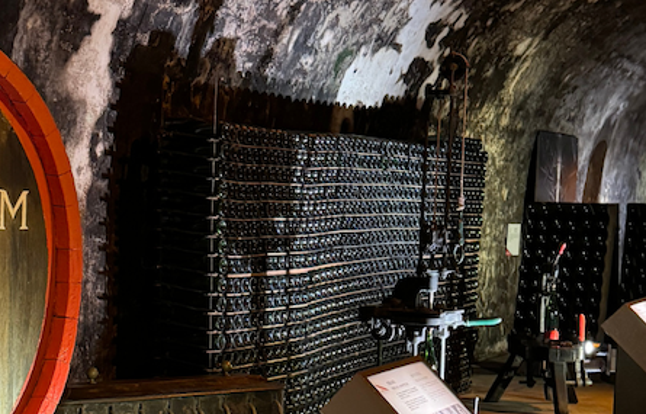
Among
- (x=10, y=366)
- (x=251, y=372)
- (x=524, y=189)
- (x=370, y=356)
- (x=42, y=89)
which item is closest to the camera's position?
(x=10, y=366)

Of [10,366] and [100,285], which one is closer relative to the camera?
[10,366]

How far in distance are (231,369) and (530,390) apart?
401 cm

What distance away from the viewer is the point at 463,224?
783cm

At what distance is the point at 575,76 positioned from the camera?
10863mm

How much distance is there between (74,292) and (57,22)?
2.19m

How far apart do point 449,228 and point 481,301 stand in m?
2.07

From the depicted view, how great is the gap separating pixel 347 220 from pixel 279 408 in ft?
7.36

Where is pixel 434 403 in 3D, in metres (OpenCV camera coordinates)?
(0.24, 0.43, 2.67)

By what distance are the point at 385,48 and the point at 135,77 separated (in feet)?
8.24

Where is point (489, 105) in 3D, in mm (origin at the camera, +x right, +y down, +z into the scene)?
(1238, -753, 9414)

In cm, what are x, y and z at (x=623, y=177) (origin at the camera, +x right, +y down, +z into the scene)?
(323, -30, 1369)

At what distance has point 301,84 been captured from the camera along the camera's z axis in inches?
259

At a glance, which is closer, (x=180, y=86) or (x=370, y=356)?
(x=180, y=86)

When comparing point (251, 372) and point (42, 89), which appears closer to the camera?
point (42, 89)

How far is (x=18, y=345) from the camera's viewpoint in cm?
253

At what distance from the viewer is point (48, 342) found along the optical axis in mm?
2603

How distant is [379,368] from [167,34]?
3.00 m

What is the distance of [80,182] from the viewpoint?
4.83m

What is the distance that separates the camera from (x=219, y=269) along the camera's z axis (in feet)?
16.8

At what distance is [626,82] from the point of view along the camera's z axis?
483 inches

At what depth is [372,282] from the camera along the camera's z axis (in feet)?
22.3

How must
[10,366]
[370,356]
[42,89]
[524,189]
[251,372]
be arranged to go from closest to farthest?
[10,366] → [42,89] → [251,372] → [370,356] → [524,189]
